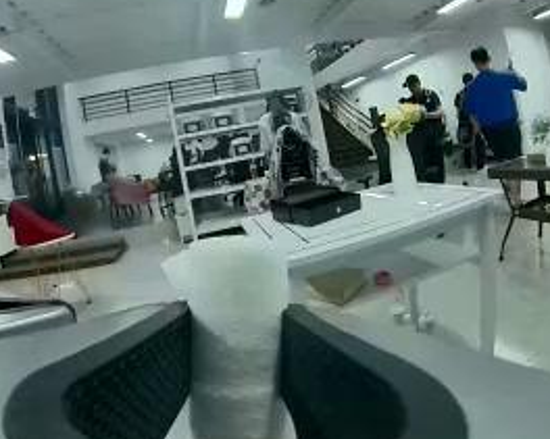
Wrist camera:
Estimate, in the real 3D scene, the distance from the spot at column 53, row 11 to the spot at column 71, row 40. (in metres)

around 0.767 metres

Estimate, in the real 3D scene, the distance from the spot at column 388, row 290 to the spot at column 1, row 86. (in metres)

around 5.409 metres

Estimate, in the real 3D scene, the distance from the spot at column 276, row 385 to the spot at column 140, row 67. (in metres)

around 4.898 metres

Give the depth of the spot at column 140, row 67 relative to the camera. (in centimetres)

around 397.1 centimetres

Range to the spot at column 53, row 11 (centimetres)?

around 224.3 centimetres

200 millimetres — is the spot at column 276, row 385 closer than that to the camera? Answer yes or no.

yes

